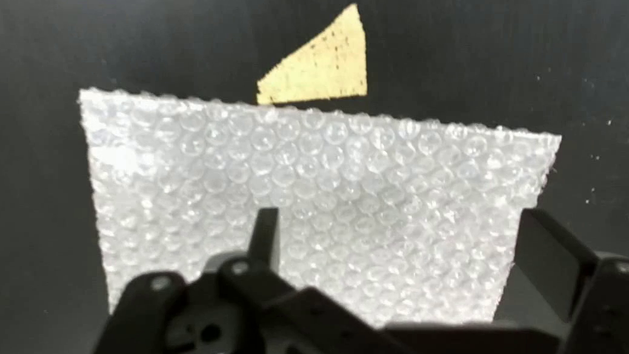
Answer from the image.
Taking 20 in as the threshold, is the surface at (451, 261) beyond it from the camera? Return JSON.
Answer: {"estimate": false}
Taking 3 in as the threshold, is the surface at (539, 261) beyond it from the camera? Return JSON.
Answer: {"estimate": true}
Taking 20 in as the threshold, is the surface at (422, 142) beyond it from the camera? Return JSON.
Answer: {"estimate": false}
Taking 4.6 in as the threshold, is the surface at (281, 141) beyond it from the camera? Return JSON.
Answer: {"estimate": true}
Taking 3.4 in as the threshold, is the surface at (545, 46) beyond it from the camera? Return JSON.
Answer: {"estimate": true}
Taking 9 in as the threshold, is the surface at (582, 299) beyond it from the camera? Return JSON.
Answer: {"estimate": false}
